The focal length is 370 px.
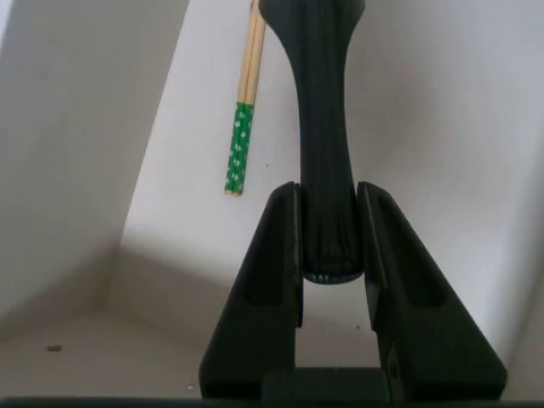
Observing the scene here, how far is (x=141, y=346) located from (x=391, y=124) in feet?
0.865

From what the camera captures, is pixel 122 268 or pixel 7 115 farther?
pixel 122 268

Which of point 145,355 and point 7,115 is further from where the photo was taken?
point 145,355

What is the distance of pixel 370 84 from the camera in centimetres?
29.3

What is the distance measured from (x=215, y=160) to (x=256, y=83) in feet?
0.243

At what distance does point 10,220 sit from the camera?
0.225 m

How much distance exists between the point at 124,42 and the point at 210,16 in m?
0.088

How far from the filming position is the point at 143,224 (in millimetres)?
334

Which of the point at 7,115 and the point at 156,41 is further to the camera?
the point at 156,41

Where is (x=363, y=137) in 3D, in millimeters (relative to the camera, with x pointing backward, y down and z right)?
(-294, -54, 74)

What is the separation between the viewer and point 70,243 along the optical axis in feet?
0.902

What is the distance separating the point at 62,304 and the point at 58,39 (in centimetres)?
18.4

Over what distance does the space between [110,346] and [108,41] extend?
21.5 cm

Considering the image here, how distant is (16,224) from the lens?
0.754 feet

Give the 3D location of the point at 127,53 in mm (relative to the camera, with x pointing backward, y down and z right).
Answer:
(-270, -107, -102)

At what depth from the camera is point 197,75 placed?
32.2 cm

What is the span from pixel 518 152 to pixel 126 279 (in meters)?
0.341

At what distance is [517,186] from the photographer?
0.268 m

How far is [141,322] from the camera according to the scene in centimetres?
33.0

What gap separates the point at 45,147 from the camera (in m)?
0.232

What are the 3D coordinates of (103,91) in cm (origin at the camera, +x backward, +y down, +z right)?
(-26.1, -7.7, -11.4)
